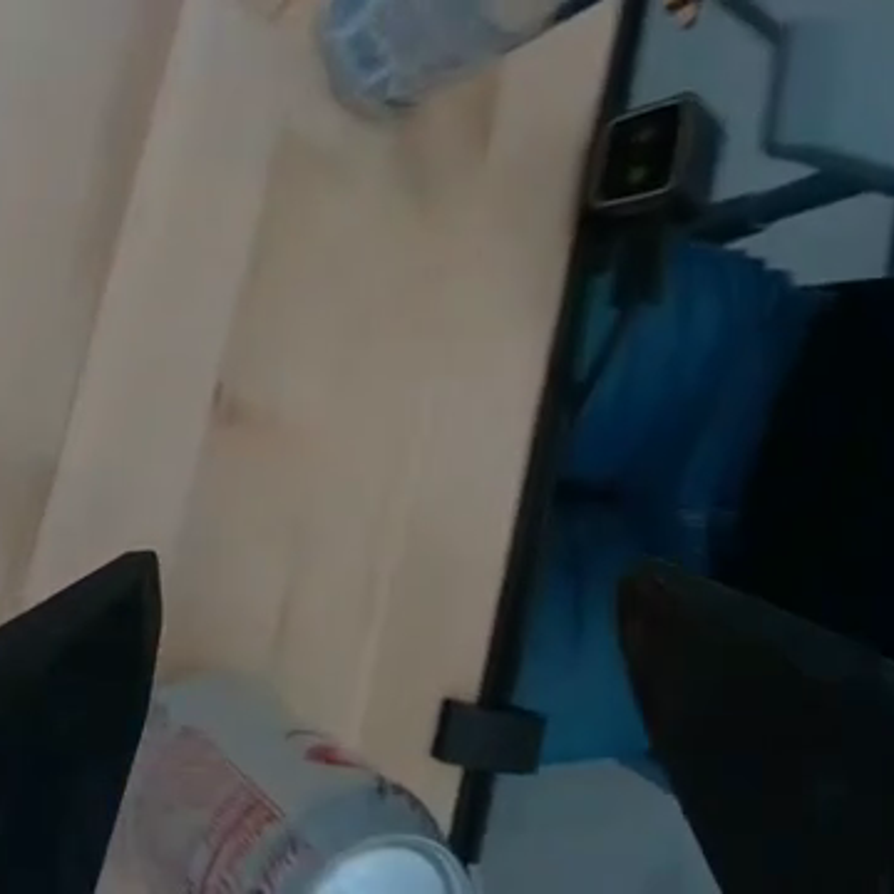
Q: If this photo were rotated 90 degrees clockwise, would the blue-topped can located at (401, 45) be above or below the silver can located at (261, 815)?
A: Below.
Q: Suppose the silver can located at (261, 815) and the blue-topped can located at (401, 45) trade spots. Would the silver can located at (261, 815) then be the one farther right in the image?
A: Yes.
